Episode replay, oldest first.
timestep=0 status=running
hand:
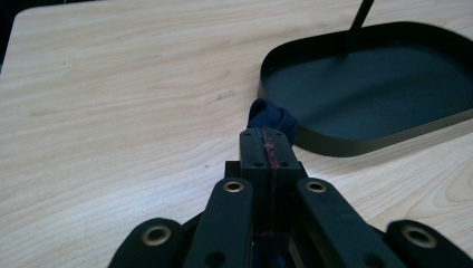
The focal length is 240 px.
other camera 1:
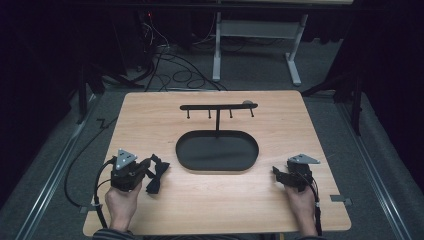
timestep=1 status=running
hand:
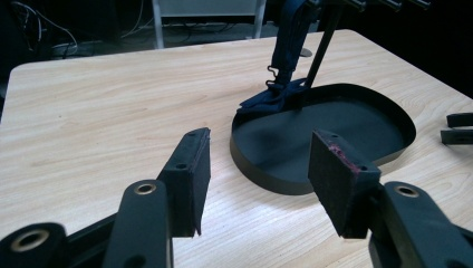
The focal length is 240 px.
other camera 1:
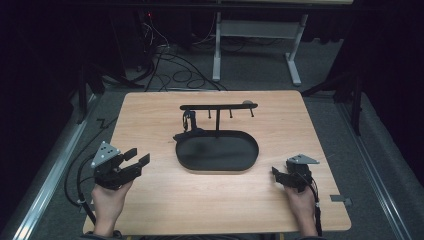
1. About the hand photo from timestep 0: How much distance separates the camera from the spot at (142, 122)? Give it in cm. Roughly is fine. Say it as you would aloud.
twenty-five centimetres
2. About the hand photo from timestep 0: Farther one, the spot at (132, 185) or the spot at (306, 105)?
the spot at (306, 105)
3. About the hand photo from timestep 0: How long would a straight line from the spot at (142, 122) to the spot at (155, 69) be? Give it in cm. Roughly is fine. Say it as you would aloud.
eight centimetres
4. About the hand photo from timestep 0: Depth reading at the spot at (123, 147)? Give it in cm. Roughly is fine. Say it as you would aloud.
twenty-three centimetres
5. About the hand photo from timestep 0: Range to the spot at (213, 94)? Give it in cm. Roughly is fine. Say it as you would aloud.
twenty-seven centimetres
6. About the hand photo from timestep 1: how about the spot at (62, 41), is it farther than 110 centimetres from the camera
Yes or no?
yes
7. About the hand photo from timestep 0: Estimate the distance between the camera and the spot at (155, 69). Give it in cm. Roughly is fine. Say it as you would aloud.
twenty-nine centimetres
